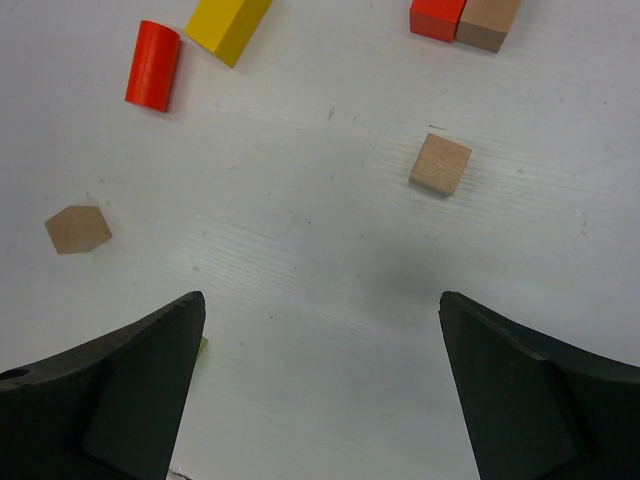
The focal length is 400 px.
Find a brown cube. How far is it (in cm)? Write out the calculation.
Pixel: (78, 229)
Edges: (67, 208), (88, 251)
Span in pixels = sqrt((88 - 67)**2 + (251 - 208)**2) = 48 px
Physical span ~ 3.2 cm
Depth = focal length * physical span / span in pixels = 400 * 3.2 / 48 = 26.7 cm
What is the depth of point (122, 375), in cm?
8.9
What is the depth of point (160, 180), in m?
0.263
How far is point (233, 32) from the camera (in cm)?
22.7
